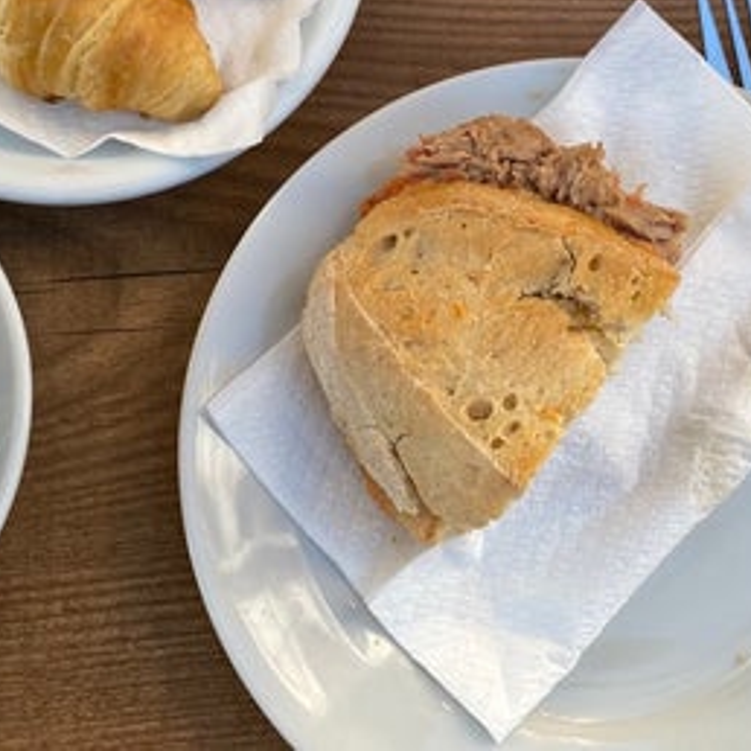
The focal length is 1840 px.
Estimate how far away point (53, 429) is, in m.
0.508
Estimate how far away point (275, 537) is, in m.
0.476
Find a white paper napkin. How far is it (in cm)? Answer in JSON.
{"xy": [644, 417], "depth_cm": 48.9}
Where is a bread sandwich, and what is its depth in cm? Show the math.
Location: (481, 315)
Edges: (374, 499), (577, 146)
Apparent span = √((577 − 374)² + (499 − 146)²) = 407 px
Real span ≈ 10.3 cm
Depth = focal length × real span / apparent span = 1840 × 10.3 / 407 = 46.6 cm
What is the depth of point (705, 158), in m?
0.488
